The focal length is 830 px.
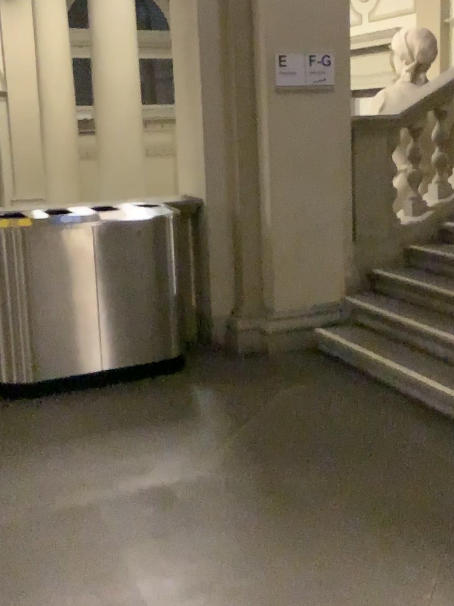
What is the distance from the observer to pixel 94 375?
5.01 metres

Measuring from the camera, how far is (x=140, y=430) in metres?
4.23

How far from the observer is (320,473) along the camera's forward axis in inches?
143

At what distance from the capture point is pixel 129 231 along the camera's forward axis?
193 inches

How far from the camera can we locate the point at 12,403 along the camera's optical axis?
4727 millimetres

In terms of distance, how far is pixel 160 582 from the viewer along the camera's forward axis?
9.41 ft

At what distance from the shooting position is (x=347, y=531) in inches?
123

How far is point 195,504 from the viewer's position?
341cm

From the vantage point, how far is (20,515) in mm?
3389

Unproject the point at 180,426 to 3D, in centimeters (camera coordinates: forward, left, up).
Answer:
(426, 23, -62)
